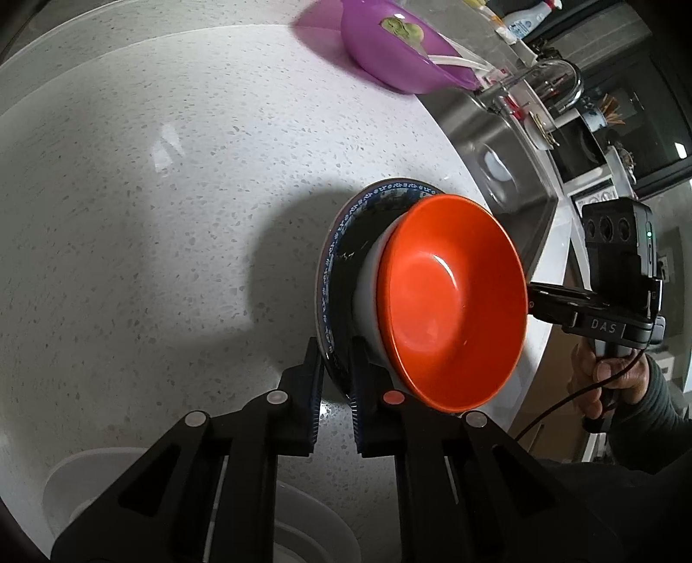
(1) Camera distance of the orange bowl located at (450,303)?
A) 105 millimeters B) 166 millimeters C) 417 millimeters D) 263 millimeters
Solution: B
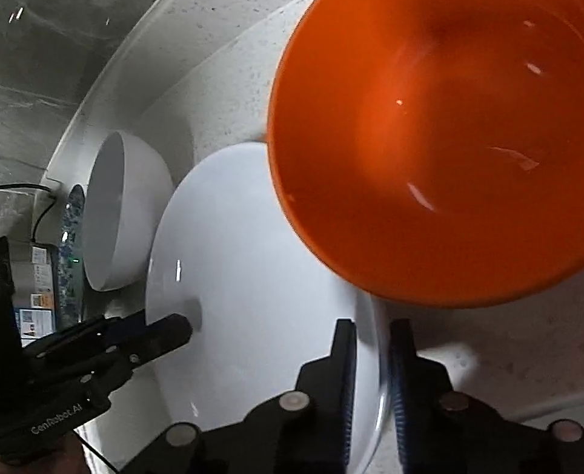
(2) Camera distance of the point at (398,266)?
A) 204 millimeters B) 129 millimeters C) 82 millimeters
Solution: C
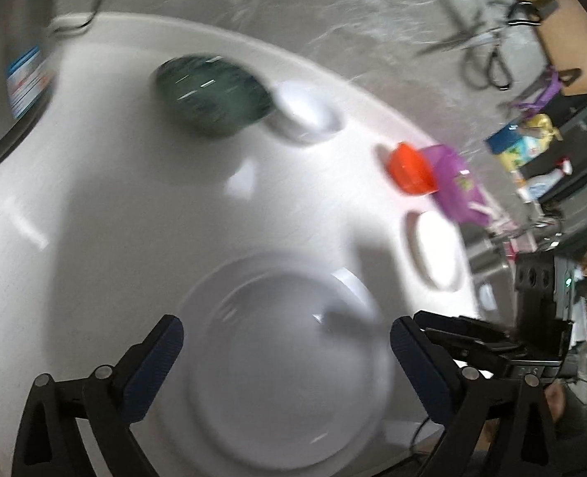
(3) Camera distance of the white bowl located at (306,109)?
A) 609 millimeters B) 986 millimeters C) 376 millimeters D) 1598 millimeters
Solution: C
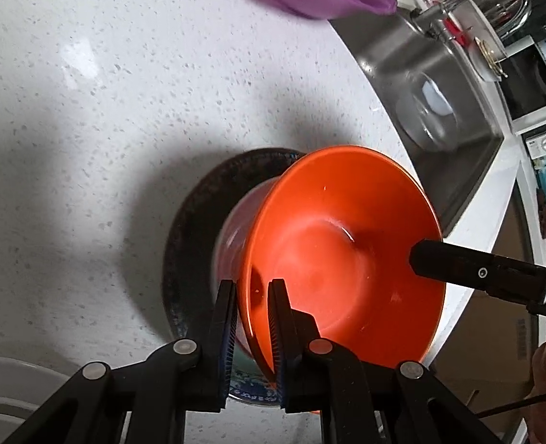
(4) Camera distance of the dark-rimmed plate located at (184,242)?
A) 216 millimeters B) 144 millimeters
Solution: B
